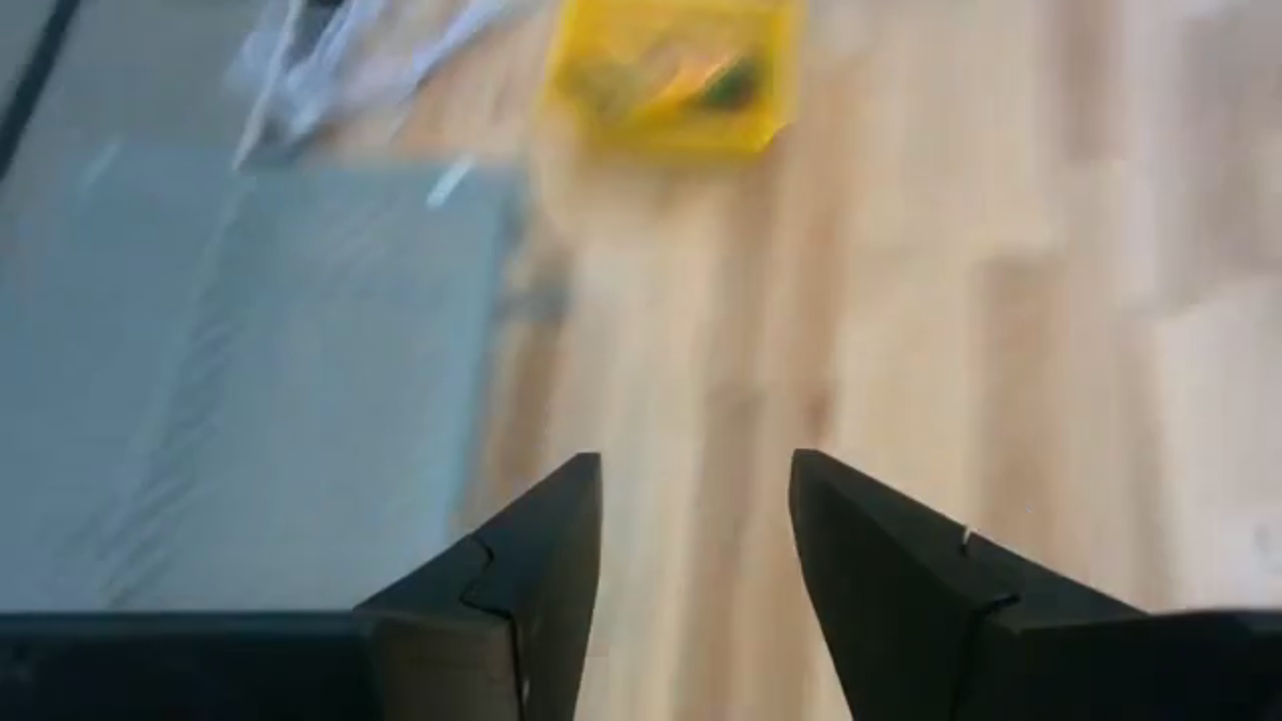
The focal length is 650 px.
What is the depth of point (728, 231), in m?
0.435
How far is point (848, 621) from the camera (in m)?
0.085
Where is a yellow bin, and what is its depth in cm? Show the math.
Pixel: (706, 131)
Opposite edges: (545, 78), (792, 78)
Size in pixels = 792 − 545 = 247 px
Physical size ≈ 15.6 cm
Depth = focal length × physical size / size in pixels = 650 × 15.6 / 247 = 41.1 cm
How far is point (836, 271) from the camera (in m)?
0.422
